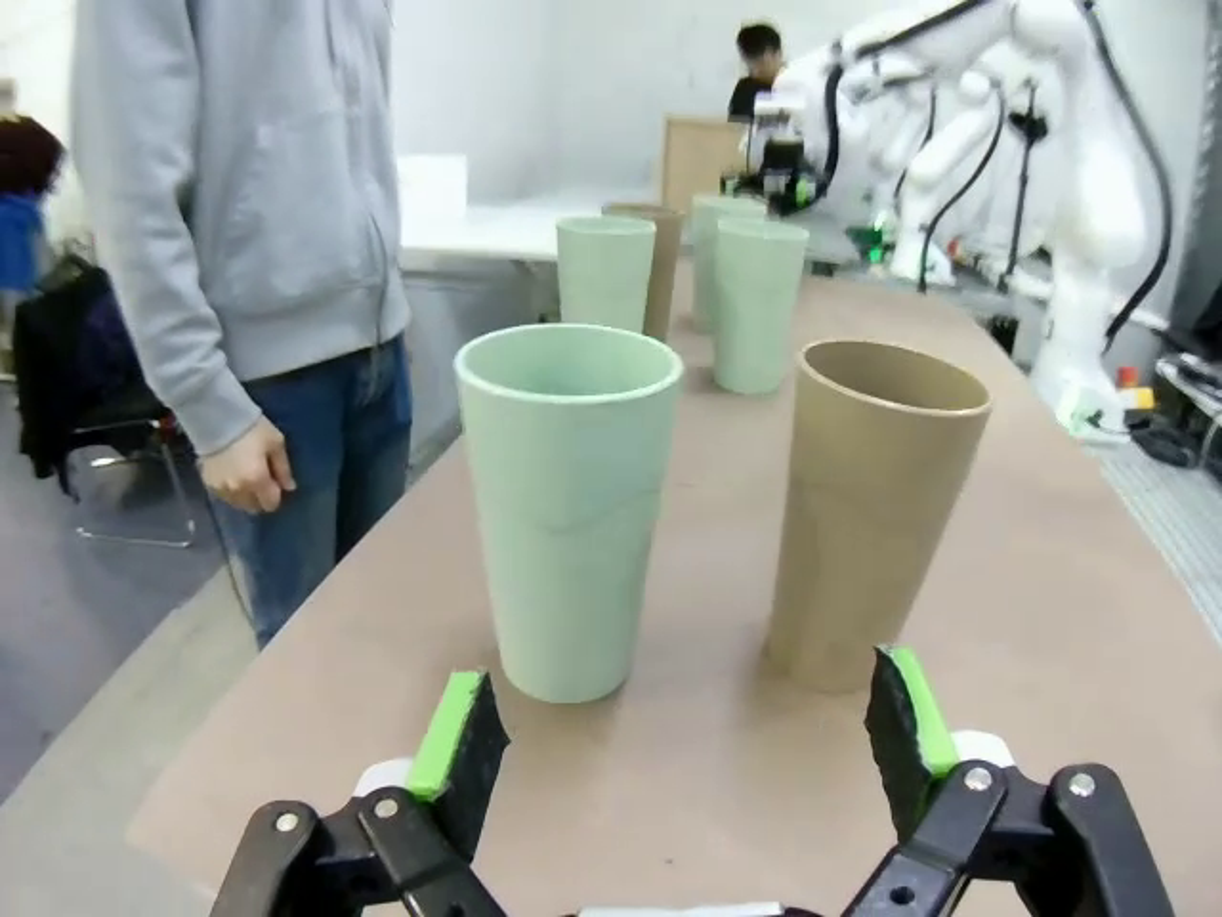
Question: Turn this picture upside down. Is the mint cup @ <566, 402> then on the right or left of the tan-brown cup @ <888, 419>?
Answer: Right.

Question: If a sheet slid horizontally across the camera's lens and covered the mint cup @ <566, 402> before the tan-brown cup @ <888, 419>, which side did it come in from, right or left?
Answer: Left.

